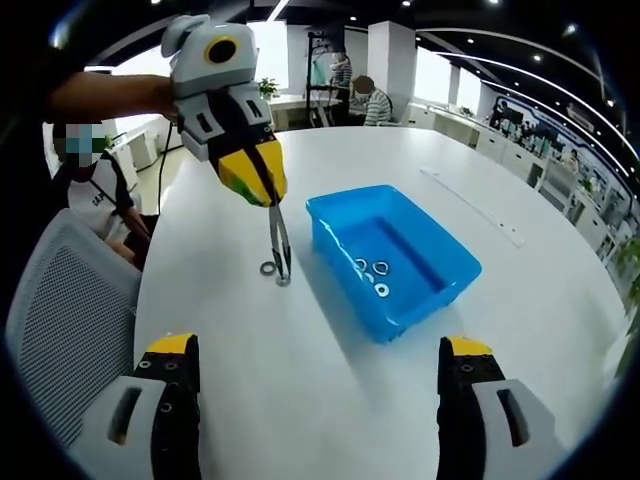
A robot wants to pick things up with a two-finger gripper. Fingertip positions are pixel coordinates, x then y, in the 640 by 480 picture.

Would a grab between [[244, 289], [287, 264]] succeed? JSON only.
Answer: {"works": false, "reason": "misses"}

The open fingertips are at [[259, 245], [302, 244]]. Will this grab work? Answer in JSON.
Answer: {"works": true}

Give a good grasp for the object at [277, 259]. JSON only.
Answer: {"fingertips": [[259, 244], [300, 237]]}

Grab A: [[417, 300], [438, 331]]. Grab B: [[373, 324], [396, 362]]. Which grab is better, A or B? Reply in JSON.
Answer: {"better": "A", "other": "finger_hits_object"}

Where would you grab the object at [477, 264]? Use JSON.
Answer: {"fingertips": [[417, 293], [446, 333]]}

